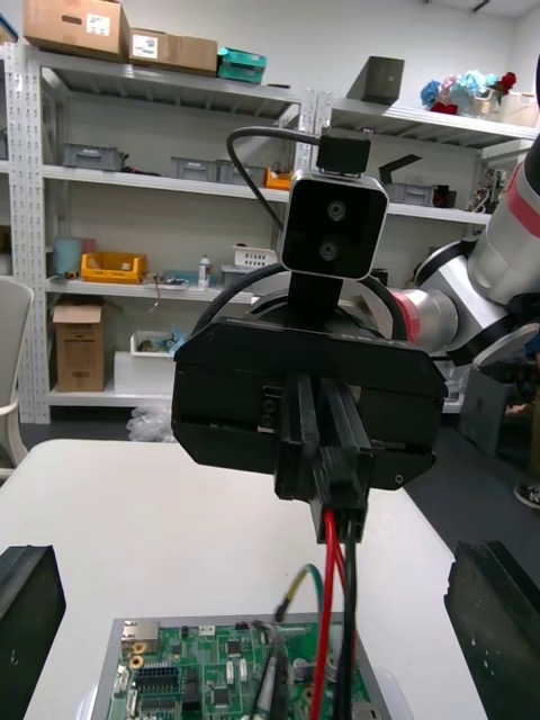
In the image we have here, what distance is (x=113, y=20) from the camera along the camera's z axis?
2107mm

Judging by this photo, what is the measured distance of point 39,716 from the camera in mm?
407

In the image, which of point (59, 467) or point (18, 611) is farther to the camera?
point (59, 467)

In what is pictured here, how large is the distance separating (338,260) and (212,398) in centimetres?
8.2

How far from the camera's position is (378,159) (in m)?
2.930

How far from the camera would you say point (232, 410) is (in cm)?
18.9

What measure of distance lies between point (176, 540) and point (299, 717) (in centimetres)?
41.2

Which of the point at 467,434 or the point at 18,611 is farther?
the point at 467,434

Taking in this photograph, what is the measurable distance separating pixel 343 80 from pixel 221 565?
3.060 metres

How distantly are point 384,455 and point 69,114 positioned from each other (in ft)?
10.199

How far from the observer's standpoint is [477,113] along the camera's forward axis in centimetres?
262.9

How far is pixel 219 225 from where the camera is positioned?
2.937 m

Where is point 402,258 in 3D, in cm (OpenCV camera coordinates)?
(101.1, -74.6, 327.8)

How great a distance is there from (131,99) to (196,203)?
699mm

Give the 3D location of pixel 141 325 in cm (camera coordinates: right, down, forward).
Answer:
(-82.9, -21.7, 292.9)

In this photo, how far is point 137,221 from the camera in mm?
2864

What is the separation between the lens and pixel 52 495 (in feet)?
2.425

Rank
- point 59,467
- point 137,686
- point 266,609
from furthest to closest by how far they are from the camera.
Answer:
point 59,467
point 266,609
point 137,686

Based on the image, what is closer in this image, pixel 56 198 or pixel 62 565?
pixel 62 565

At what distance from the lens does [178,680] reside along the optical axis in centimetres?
30.0

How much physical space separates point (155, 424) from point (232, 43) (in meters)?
2.354

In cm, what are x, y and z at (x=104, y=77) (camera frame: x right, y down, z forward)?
(-86.9, -151.0, 233.9)

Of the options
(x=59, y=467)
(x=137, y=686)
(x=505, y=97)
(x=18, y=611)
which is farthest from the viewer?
(x=505, y=97)
